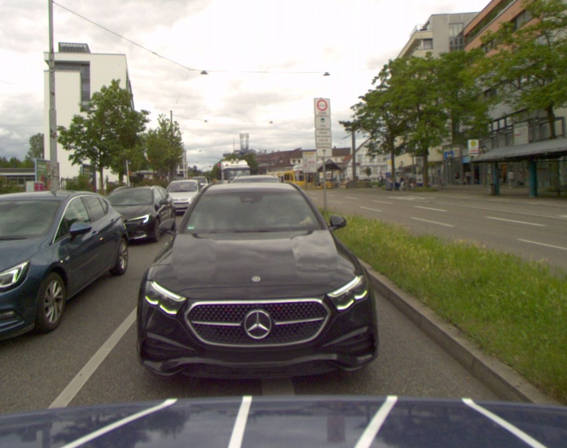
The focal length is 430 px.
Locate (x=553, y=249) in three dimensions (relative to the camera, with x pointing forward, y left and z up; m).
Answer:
(10.51, -6.10, -0.54)

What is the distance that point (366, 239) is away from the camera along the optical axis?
9.19 meters

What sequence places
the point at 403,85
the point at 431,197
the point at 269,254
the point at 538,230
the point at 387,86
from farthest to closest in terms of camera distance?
the point at 387,86 → the point at 403,85 → the point at 431,197 → the point at 538,230 → the point at 269,254

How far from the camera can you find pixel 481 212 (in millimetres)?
20504

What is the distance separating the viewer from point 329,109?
14.3 metres

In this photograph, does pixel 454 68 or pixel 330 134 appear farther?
pixel 454 68

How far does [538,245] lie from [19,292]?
37.3ft

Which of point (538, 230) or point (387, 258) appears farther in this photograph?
point (538, 230)

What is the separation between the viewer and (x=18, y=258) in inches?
166

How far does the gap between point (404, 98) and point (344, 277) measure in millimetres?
36476

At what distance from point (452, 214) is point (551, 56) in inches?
628

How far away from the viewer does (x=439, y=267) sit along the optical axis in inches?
241

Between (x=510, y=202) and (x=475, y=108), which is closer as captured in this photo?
(x=510, y=202)

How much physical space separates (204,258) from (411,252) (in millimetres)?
4638

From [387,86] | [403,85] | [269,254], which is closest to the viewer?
[269,254]

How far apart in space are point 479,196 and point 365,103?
57.3 ft

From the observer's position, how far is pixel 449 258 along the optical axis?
6913mm

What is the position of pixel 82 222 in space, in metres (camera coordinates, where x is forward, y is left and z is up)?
(5.63, 2.76, 0.03)

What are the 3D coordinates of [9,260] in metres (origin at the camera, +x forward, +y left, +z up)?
(4.16, 2.78, -0.37)

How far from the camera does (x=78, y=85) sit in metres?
69.4

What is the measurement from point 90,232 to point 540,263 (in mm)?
8260

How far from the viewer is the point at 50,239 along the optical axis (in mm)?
4780

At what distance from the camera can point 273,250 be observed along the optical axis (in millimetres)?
4166
